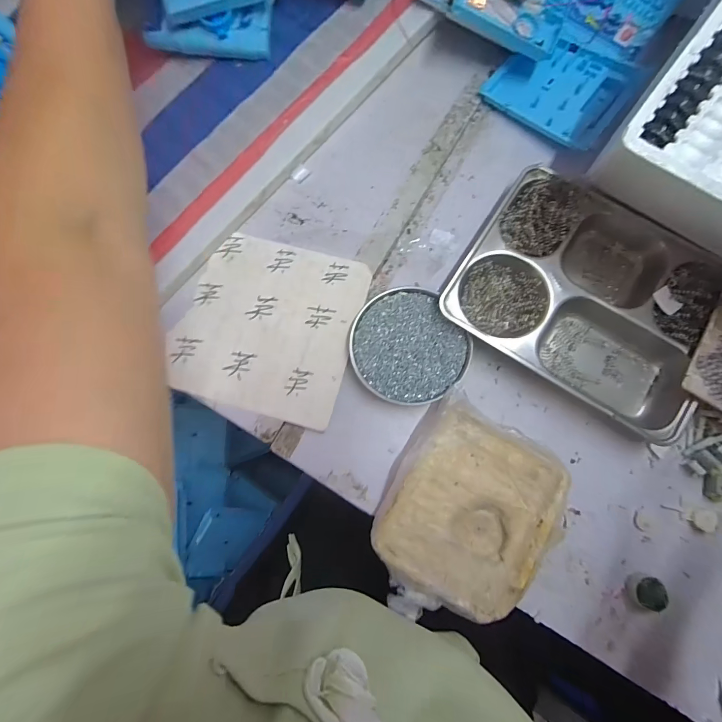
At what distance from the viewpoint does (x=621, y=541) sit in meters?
0.40

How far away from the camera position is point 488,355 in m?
0.43

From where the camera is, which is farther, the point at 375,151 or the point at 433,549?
the point at 375,151

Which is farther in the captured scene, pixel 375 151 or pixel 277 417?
pixel 375 151

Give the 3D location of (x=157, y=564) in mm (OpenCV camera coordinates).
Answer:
(-98, 98, 176)

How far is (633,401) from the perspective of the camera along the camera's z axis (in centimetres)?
42.0

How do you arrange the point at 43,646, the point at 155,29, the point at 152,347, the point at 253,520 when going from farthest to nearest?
the point at 253,520, the point at 155,29, the point at 152,347, the point at 43,646

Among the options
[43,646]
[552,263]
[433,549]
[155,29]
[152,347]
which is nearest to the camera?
[43,646]

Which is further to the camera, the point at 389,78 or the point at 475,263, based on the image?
the point at 389,78

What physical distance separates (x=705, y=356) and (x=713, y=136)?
20.6 cm

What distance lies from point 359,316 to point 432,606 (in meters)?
0.32

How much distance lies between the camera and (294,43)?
482 mm

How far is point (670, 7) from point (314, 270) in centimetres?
55.1

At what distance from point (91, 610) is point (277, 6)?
0.67 metres

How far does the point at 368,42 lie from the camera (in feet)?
1.55

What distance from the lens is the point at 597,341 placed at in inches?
16.88

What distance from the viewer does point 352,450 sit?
43.0 cm

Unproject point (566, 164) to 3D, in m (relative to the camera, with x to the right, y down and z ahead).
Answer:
(0.253, -0.242, 0.447)

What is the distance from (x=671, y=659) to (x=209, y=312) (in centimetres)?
63.6

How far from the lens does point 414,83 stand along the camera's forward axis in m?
0.48

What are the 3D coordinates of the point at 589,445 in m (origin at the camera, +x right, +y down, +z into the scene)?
(0.260, 0.096, 0.414)

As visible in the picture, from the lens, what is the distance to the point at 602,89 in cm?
46.3

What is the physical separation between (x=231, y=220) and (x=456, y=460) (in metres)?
0.40
